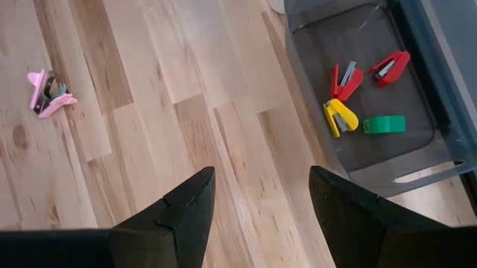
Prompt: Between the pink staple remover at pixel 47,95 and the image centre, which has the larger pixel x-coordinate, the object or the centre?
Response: the centre

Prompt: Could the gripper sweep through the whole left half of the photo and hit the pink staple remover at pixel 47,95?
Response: yes

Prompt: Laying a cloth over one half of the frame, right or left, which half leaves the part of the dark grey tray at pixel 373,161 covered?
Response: right

